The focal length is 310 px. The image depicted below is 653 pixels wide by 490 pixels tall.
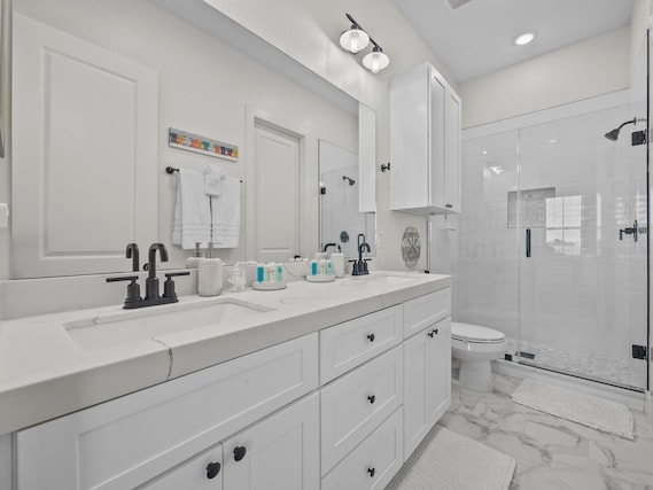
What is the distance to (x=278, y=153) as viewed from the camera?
141cm

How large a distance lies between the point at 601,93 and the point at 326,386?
298 cm

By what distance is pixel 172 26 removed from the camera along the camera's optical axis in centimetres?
110

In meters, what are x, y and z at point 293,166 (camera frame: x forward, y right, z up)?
(1.47, -0.15, 0.36)

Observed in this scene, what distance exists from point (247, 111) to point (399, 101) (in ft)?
4.15

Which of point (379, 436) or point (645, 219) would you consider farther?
point (645, 219)

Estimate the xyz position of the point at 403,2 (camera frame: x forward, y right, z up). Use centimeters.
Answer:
(218, 54, 170)

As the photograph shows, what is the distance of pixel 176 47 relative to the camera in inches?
43.3

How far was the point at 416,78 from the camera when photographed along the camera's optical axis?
207 cm

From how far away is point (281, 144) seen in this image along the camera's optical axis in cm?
143

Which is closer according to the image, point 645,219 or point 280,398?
point 280,398

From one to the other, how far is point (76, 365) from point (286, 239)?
1.01m

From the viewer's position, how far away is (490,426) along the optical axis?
1.78 m

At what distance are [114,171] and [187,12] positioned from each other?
2.09 feet

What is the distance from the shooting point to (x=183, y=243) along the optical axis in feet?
3.67

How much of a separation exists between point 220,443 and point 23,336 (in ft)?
1.47

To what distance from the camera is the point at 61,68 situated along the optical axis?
0.88m

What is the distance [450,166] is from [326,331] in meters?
1.86

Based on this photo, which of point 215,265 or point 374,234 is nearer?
point 215,265

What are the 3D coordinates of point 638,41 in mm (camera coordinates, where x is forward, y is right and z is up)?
(1930, 2002, 1302)

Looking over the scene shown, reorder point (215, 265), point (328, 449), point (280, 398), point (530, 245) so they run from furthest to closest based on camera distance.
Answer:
1. point (530, 245)
2. point (215, 265)
3. point (328, 449)
4. point (280, 398)

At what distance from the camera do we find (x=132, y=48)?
1010 millimetres

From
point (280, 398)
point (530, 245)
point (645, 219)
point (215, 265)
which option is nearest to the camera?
point (280, 398)
